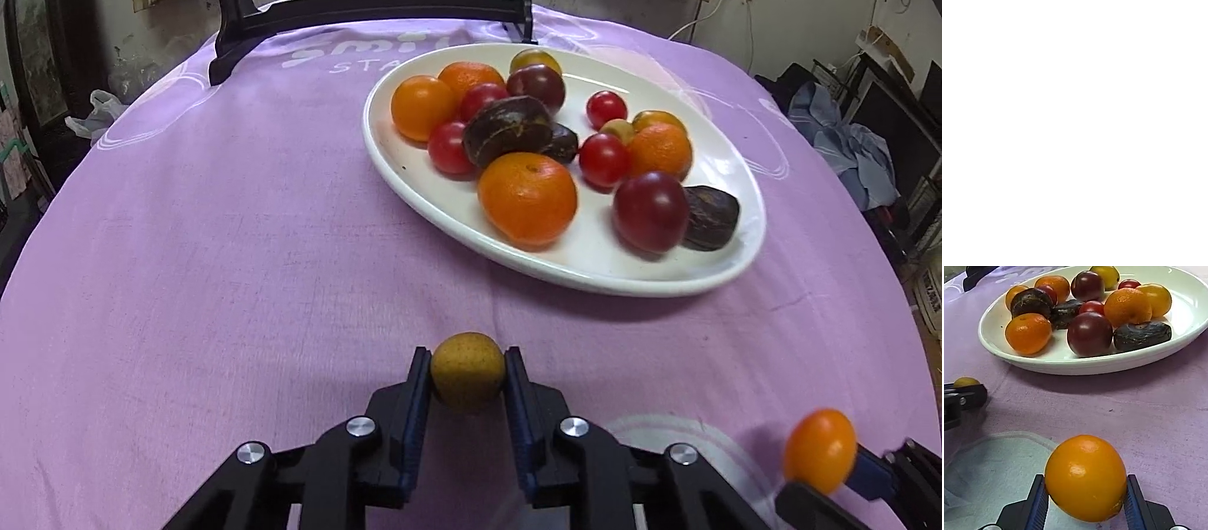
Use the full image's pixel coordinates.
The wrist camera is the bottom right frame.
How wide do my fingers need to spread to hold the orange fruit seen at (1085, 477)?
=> 36 mm
